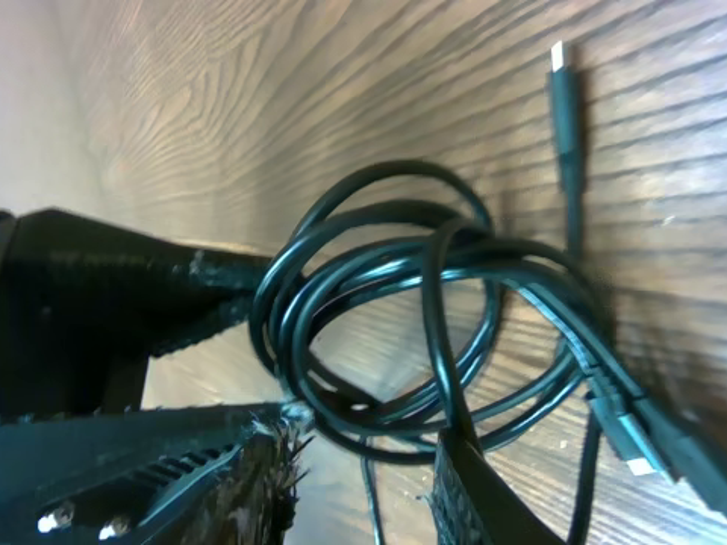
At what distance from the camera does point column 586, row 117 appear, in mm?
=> approx. 137 mm
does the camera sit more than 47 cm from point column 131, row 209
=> yes
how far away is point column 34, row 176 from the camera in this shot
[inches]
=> approx. 28.7 in
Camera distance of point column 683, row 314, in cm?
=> approx. 12.9 cm
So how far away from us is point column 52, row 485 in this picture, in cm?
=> approx. 10.3 cm
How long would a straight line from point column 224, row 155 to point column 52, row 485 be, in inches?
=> approx. 10.9 in
